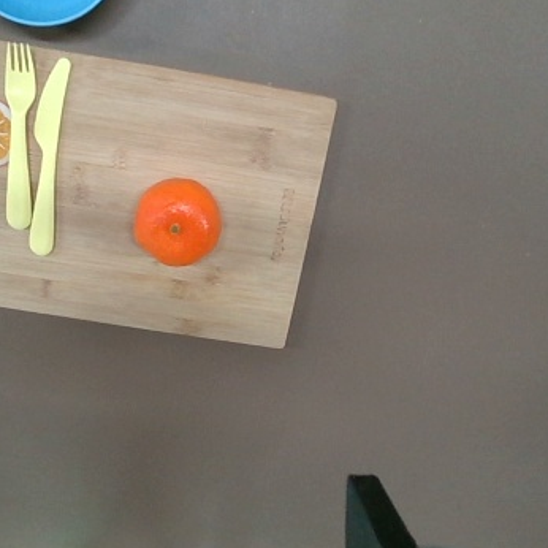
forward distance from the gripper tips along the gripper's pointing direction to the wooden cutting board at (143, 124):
38.2 cm
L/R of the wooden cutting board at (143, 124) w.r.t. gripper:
left
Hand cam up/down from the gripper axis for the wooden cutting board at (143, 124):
up
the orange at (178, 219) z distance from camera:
49.7 cm
